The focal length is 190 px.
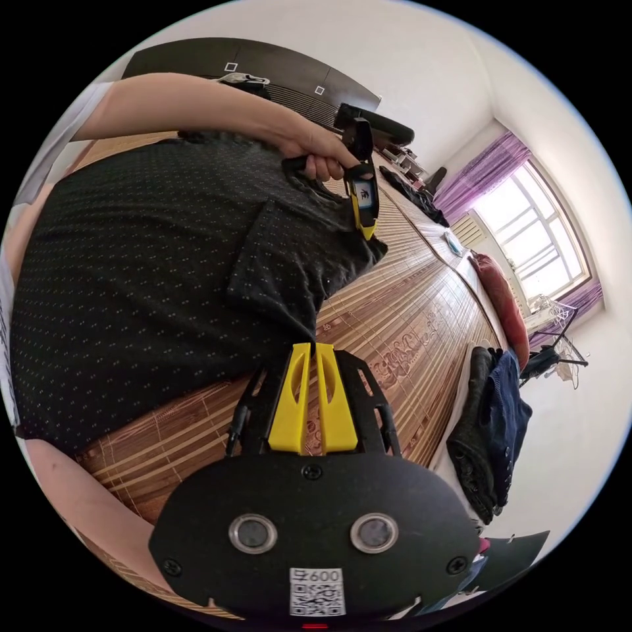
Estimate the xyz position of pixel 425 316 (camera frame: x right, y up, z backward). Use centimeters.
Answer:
(22.0, 1.5, -33.8)

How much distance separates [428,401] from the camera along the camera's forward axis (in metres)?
0.252

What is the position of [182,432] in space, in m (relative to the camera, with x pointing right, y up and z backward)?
(-0.128, -0.103, -0.131)

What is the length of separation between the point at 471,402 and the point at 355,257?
1.054 ft

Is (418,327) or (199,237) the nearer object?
(199,237)

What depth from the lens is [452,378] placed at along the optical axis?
0.308 meters

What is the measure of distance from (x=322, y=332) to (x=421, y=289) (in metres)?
0.294

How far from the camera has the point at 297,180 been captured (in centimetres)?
35.0

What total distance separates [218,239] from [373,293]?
0.267 meters

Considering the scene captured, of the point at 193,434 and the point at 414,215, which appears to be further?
the point at 414,215

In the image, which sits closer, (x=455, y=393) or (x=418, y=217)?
(x=455, y=393)

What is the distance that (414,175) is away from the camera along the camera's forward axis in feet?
6.118

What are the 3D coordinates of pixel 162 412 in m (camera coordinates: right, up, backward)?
(-0.151, -0.086, -0.132)

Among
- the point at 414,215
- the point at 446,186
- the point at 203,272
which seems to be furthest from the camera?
the point at 446,186

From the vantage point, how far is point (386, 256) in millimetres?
402

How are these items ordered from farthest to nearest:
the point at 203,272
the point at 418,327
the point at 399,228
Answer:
the point at 399,228 > the point at 418,327 > the point at 203,272

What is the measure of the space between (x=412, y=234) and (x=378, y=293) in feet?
1.370

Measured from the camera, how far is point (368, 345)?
9.84 inches

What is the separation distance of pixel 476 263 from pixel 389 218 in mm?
785

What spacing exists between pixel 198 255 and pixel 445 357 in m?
0.452

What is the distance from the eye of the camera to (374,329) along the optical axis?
0.271 metres

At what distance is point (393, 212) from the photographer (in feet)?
1.864

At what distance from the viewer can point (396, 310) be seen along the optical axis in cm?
31.4
